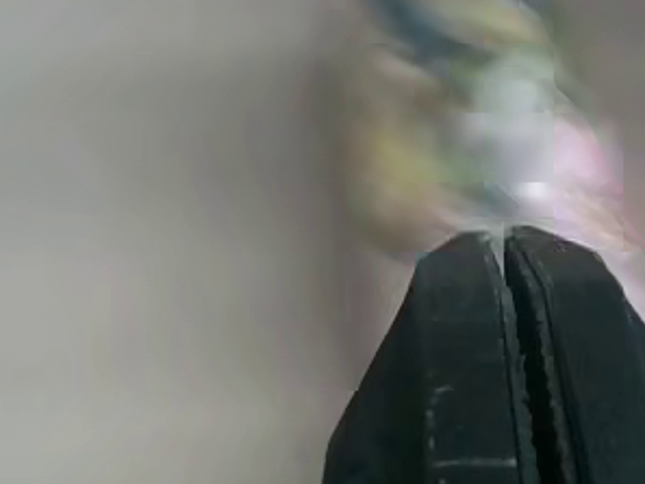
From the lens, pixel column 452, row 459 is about 0.060 m away.
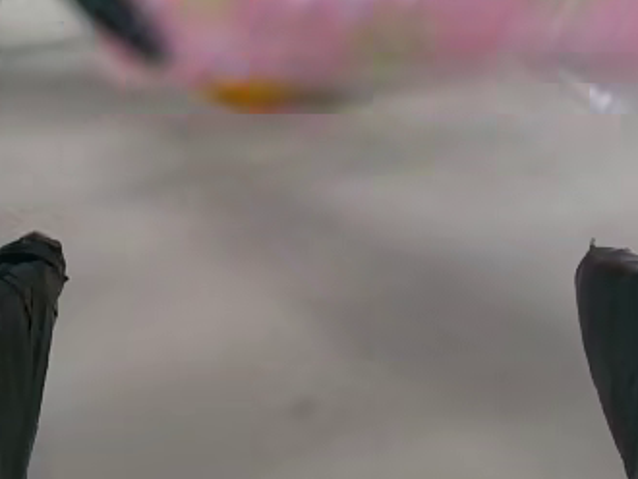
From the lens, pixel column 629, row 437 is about 0.091 m away.
